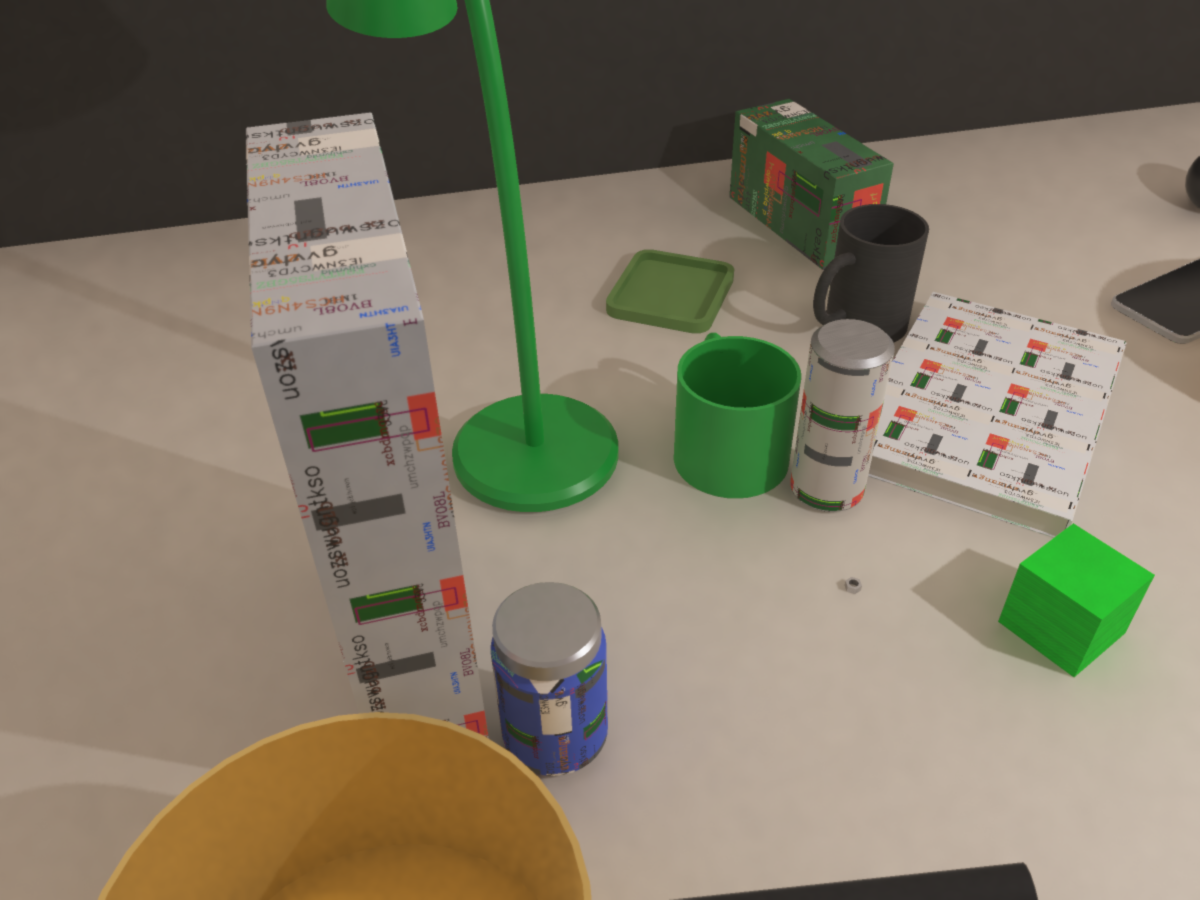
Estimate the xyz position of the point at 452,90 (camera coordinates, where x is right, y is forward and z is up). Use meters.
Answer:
(-0.148, 1.032, 0.362)

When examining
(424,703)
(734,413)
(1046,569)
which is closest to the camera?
(424,703)

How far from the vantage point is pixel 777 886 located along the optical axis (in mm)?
527

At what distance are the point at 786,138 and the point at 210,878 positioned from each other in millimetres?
786

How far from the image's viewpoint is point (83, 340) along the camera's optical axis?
0.906 meters

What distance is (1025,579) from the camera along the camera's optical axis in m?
0.620

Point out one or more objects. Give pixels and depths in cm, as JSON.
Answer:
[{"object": "cube", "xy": [1074, 598], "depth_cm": 59.7}, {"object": "mug", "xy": [873, 268], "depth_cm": 83.2}]

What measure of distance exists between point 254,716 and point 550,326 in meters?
0.434

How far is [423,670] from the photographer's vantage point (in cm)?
50.5

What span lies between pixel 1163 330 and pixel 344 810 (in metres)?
0.767

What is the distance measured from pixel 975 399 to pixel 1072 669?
242 millimetres

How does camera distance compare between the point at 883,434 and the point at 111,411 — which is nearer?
the point at 883,434

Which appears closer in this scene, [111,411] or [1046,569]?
[1046,569]

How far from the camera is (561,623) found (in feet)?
1.732

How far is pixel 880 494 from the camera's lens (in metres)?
0.743

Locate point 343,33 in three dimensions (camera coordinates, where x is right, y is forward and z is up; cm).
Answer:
(-24.3, 97.3, 39.5)

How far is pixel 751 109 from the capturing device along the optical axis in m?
1.024

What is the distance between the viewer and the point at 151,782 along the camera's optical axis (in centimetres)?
57.8
